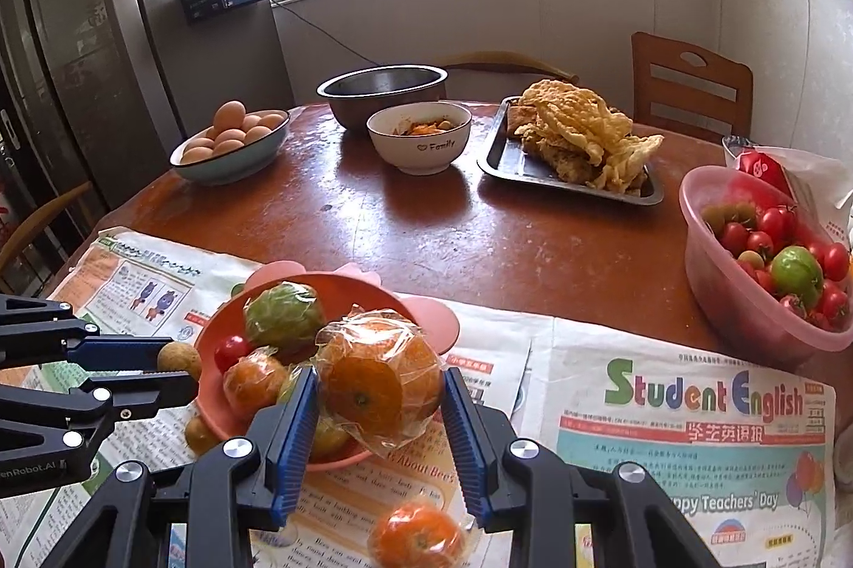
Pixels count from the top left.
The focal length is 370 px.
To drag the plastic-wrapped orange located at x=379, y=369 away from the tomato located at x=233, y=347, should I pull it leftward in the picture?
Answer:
no
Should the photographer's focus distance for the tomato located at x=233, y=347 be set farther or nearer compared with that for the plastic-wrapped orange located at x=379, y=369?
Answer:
farther
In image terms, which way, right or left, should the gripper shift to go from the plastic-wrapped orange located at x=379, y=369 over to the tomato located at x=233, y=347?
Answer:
left
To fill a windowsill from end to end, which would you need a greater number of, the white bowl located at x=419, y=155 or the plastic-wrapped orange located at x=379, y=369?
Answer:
the plastic-wrapped orange
